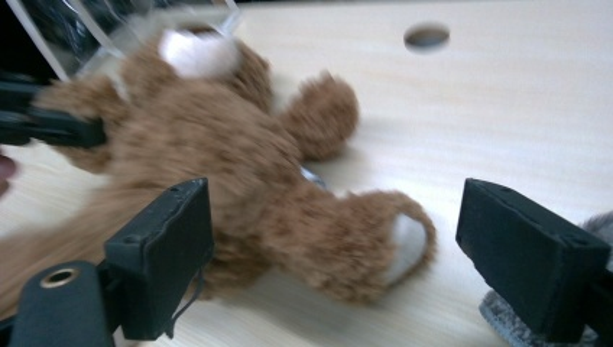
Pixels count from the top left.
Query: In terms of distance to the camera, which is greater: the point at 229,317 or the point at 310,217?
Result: point at 229,317
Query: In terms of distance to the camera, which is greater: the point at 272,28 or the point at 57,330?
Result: point at 272,28
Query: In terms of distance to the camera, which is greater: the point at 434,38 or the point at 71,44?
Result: point at 71,44
